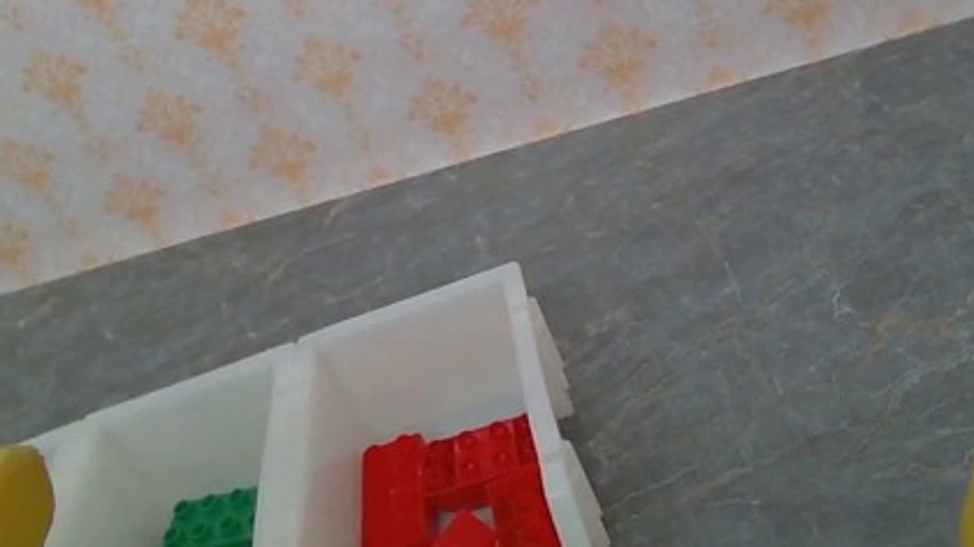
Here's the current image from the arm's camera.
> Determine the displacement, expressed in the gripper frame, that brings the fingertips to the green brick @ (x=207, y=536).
Roughly 15 centimeters left, 29 centimeters down and 25 centimeters forward.
